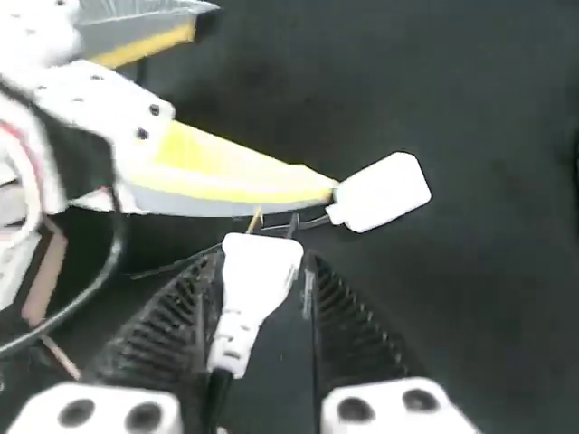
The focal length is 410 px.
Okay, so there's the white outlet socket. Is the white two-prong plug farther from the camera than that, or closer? closer
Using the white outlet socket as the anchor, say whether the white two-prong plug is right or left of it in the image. left
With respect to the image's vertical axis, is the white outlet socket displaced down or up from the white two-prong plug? up
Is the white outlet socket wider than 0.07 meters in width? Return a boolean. false
